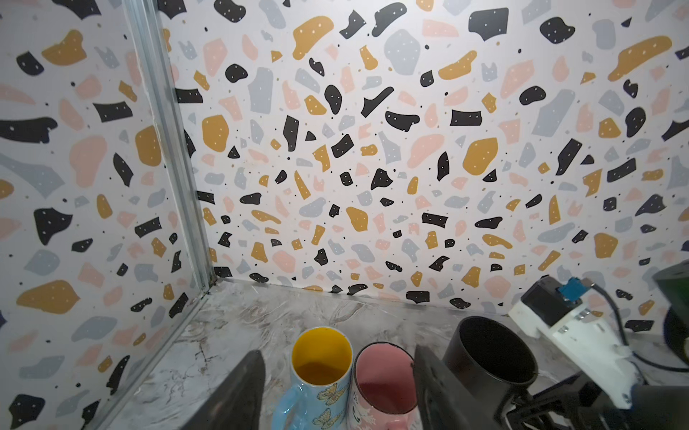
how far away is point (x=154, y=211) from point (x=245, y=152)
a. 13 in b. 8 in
b.
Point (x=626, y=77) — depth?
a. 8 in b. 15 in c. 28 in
b.
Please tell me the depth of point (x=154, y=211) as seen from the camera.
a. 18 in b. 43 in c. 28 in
a.
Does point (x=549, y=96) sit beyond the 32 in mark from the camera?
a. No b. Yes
a.
